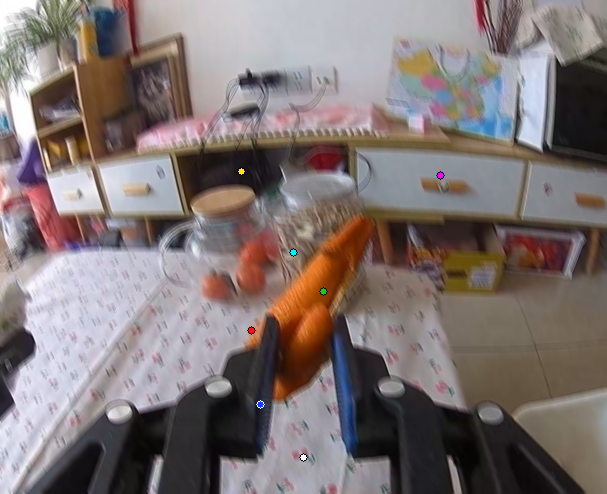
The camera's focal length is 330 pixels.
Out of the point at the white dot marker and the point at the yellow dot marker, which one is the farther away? The point at the yellow dot marker
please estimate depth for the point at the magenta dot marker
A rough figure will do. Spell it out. Thirty-one inches
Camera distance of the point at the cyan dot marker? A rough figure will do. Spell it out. Fourteen inches
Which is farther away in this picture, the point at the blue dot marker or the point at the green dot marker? The point at the green dot marker
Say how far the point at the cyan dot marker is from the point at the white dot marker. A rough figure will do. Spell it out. Nine inches
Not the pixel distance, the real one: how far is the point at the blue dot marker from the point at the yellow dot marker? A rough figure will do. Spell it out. Thirty-eight inches
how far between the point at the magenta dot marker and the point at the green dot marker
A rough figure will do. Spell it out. Thirty inches
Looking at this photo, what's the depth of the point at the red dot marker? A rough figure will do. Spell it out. Fifteen inches
